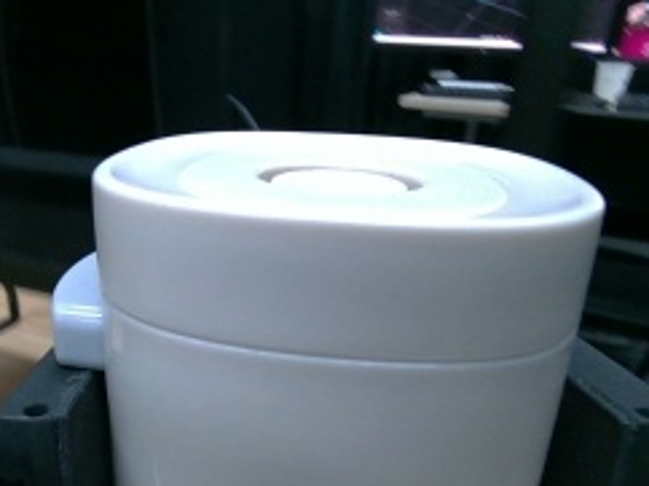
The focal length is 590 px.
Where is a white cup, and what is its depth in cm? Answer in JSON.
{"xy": [339, 374], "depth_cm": 5.9}
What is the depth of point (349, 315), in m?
0.06
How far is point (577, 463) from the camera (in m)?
0.08
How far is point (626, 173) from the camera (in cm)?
100.0
